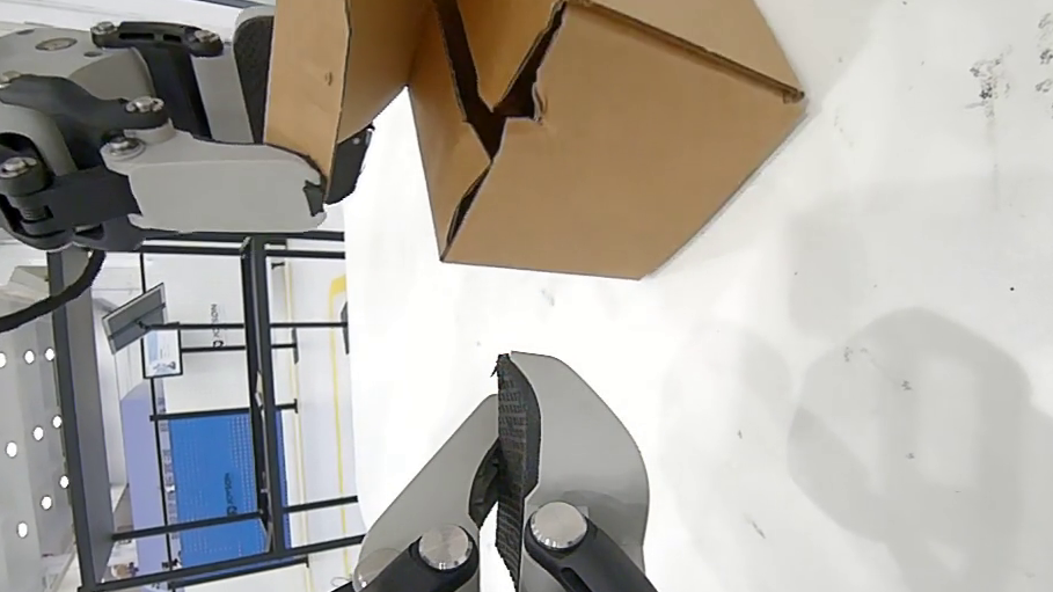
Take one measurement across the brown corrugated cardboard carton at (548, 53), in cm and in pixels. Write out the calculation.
Real size ≈ 13.1 cm
Edges: (275, 30), (793, 74)
Size in pixels = √((793 − 275)² + (74 − 30)²) = 520 px
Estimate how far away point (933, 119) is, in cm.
12.4
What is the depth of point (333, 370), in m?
3.296
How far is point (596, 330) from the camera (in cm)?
24.5
